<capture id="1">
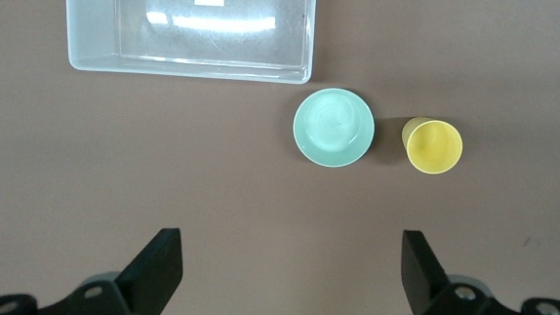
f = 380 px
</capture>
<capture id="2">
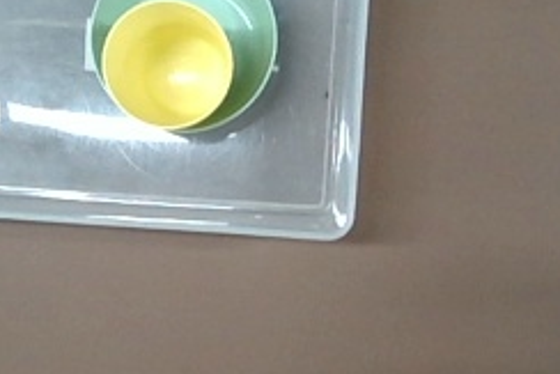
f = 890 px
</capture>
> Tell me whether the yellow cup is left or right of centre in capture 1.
Right.
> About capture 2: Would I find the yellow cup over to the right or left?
Left.
